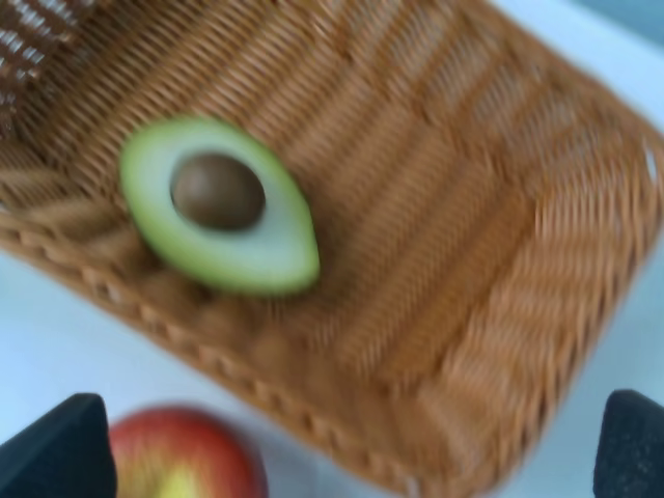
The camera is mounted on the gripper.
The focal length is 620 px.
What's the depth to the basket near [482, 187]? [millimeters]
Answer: Its depth is about 308 mm.
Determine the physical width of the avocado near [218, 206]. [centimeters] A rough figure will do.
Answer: Somewhere near 8 cm.
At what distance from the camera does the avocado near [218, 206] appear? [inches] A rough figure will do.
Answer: Roughly 10 in from the viewpoint.
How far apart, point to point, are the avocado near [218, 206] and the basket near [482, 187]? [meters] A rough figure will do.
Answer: It's about 0.14 m.
